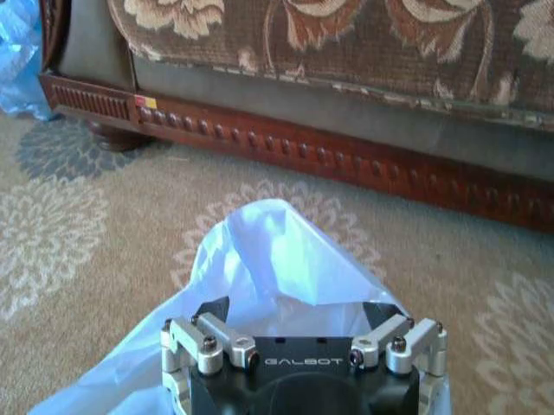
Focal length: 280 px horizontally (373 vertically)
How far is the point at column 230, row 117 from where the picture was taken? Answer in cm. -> 62.9 cm
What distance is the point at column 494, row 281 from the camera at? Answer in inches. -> 23.5 in
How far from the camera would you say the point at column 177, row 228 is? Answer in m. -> 0.637 m
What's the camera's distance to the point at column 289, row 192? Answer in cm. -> 72.3 cm
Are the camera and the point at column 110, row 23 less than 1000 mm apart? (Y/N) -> Y
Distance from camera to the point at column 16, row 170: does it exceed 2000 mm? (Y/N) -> N
